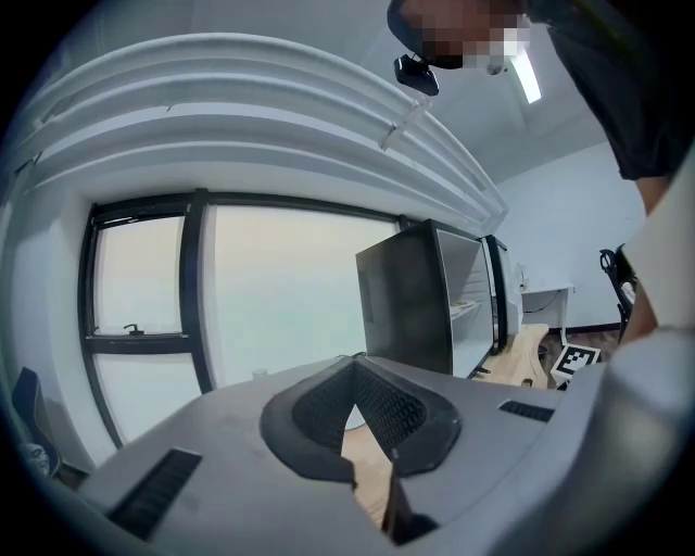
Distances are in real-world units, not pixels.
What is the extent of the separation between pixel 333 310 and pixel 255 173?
3.209 feet

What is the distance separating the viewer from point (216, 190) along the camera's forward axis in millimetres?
790

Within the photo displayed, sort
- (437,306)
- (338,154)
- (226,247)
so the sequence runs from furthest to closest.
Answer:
(338,154) → (226,247) → (437,306)

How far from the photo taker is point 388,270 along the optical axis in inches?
19.33

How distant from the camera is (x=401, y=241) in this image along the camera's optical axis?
1.436 ft

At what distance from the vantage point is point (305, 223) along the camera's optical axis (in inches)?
44.18

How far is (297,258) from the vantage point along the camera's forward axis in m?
1.051

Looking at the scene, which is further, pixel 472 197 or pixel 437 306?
pixel 472 197

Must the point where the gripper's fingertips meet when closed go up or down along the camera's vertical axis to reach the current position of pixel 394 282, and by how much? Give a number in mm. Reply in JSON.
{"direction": "up", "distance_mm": 38}

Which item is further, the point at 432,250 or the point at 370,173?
the point at 370,173

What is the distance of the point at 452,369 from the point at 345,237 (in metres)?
1.121

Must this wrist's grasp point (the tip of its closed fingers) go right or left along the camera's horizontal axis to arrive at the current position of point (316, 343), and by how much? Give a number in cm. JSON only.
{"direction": "left", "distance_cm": 22.5}

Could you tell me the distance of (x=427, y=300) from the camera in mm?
375

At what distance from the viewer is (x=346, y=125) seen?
72.2 cm

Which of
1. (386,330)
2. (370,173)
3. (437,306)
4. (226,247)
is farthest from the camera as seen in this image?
(370,173)

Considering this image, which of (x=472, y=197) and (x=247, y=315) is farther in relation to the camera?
(x=472, y=197)

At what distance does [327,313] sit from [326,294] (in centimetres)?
12.6

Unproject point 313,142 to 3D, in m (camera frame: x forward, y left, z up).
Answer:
(0.844, 0.229, 0.846)

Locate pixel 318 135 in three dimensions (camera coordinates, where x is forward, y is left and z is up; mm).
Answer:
(796, 188, 861)

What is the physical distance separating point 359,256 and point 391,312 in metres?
0.245

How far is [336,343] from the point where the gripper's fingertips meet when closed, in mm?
1052

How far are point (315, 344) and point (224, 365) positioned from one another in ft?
1.867

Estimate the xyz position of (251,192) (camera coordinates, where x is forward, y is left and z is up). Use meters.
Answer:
(0.914, 0.647, 0.560)

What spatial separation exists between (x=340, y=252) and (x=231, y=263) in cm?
73.7

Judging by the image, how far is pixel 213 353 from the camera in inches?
28.45

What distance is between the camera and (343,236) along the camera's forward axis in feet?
4.121

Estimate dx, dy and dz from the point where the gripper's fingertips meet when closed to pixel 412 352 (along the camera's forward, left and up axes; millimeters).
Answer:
(306, -164, -154)
